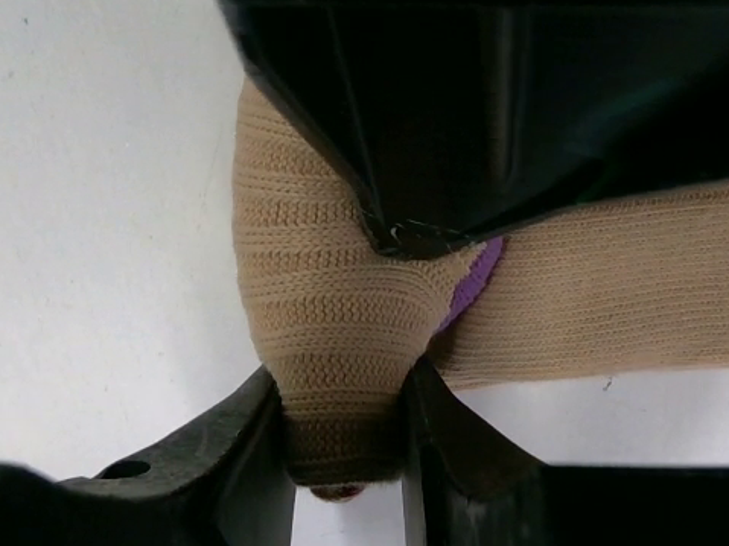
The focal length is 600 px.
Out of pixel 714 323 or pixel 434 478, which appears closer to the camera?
pixel 434 478

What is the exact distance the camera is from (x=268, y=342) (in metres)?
0.112

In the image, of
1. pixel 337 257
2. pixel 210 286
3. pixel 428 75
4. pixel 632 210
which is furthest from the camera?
pixel 210 286

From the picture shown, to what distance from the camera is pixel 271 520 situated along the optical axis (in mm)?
99

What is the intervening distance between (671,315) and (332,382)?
0.081 metres

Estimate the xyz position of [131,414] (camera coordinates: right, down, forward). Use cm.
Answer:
(-6.8, 4.1, 17.4)

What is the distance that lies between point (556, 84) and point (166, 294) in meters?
0.123

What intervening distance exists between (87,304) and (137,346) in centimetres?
1.7

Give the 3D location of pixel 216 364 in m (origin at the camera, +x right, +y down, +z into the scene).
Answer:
(-0.040, 0.025, 0.163)

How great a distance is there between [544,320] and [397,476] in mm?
49

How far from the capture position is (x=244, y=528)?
0.079m

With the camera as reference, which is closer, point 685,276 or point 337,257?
point 337,257

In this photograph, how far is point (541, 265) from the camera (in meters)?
0.133

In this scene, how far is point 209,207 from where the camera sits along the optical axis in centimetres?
14.7

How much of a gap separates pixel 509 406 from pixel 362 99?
0.370 ft

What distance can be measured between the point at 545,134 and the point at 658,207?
7.3cm

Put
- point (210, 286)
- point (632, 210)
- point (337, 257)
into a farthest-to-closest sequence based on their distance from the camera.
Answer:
1. point (210, 286)
2. point (632, 210)
3. point (337, 257)

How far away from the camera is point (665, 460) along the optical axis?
0.158 meters

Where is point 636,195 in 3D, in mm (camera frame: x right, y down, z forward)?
(36, -10, 78)

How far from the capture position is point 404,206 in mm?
95

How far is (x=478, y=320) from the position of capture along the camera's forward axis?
0.137 meters

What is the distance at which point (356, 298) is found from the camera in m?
0.110

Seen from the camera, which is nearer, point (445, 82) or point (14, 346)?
point (445, 82)
